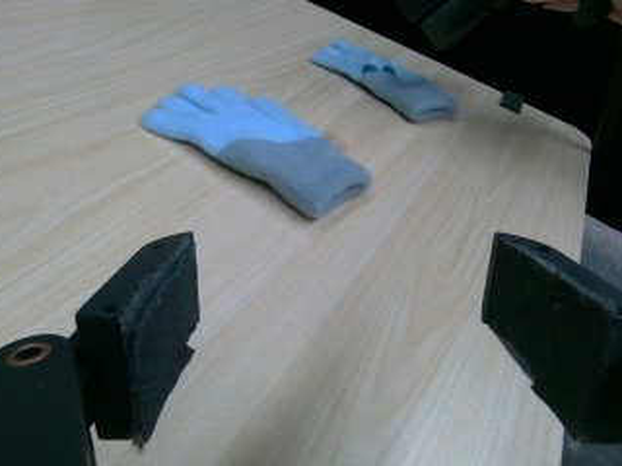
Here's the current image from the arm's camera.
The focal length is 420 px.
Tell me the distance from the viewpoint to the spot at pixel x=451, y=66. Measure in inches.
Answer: 20.1 in
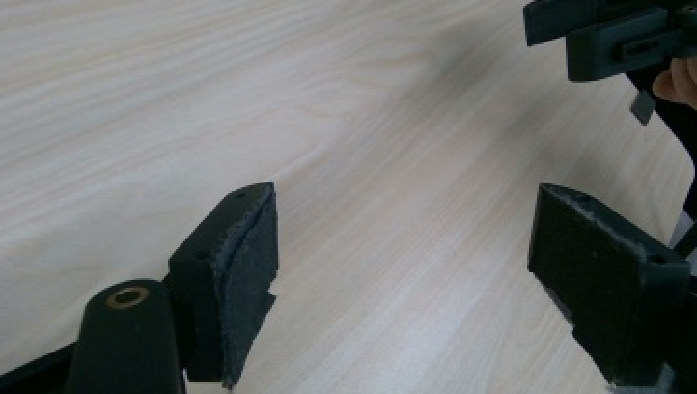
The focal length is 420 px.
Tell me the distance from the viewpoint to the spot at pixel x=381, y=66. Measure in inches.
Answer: 10.5 in
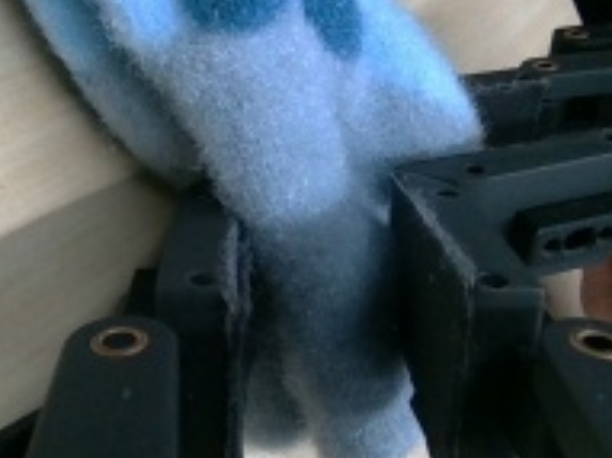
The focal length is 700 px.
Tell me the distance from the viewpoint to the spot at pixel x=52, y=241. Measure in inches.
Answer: 3.5 in
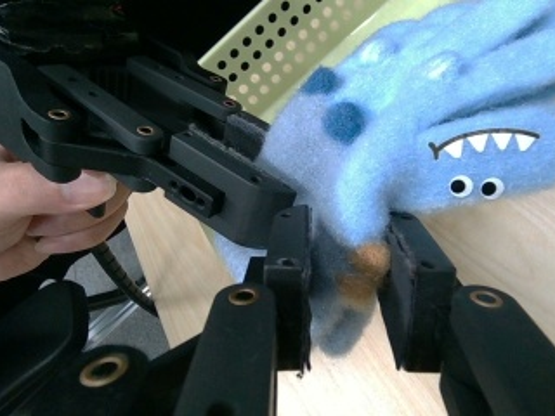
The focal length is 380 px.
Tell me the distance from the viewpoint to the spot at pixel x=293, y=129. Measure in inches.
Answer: 4.8 in
